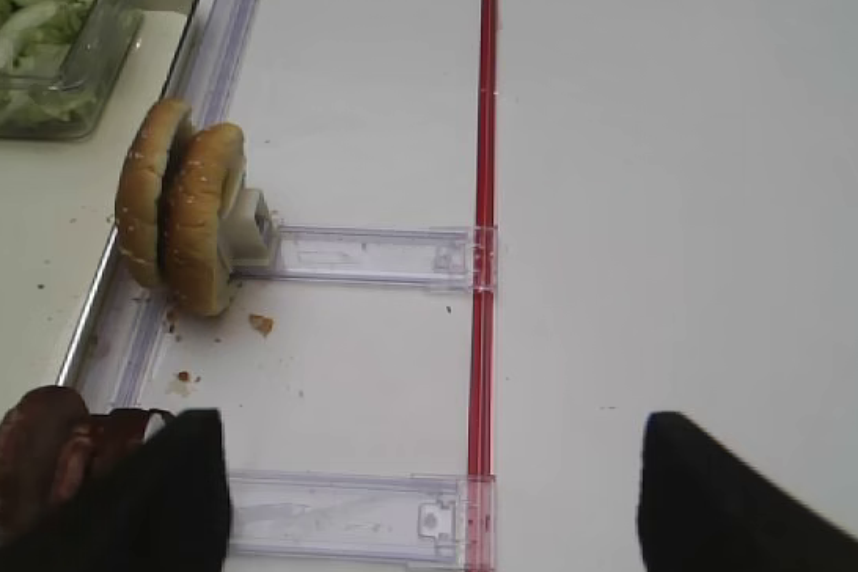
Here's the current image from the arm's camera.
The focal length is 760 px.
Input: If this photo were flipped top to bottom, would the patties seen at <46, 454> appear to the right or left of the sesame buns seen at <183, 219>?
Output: left
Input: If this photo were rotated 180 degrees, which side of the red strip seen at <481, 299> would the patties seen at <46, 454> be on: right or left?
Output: right
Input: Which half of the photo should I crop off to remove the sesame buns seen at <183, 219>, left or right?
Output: left
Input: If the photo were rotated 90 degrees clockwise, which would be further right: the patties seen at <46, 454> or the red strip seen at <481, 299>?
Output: the red strip
